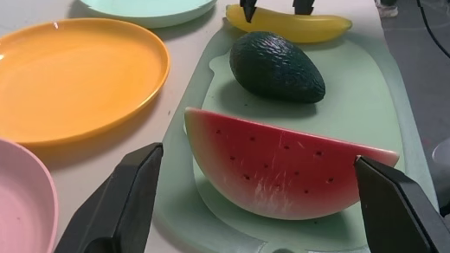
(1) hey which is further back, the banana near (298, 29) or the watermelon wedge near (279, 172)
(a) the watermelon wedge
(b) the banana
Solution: b
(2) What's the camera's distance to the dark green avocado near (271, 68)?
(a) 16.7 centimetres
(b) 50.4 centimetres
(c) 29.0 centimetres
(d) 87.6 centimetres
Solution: c
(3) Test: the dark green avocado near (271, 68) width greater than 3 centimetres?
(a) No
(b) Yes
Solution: b
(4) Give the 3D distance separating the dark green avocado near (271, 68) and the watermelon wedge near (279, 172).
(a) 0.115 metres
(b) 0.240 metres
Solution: a
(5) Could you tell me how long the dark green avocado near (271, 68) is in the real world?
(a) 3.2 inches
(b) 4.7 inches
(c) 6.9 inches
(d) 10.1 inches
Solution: a
